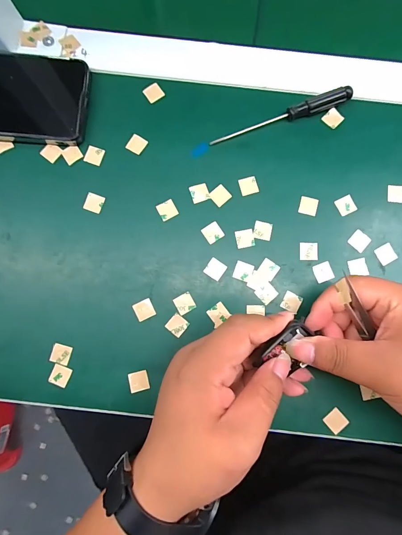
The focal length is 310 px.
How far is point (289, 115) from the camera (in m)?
0.267
